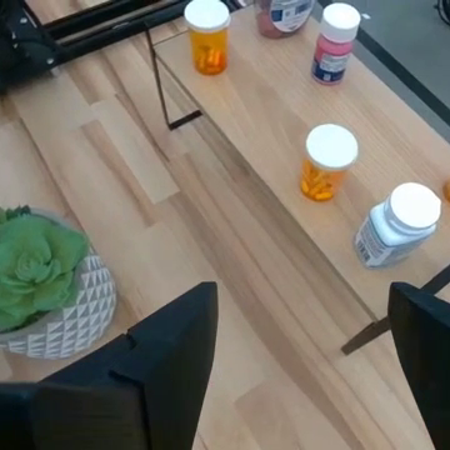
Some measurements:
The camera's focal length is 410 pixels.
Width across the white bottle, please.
Probably around 43 mm.
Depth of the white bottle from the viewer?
I'd estimate 309 mm.
